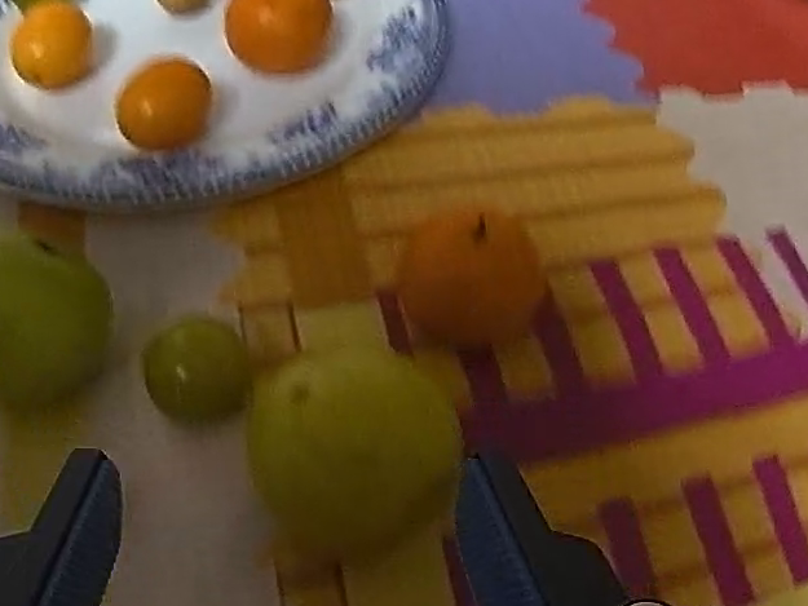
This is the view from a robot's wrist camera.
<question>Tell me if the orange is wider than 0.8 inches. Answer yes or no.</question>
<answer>yes</answer>
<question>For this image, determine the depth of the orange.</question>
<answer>The scene depth at the orange is 8.1 inches.</answer>
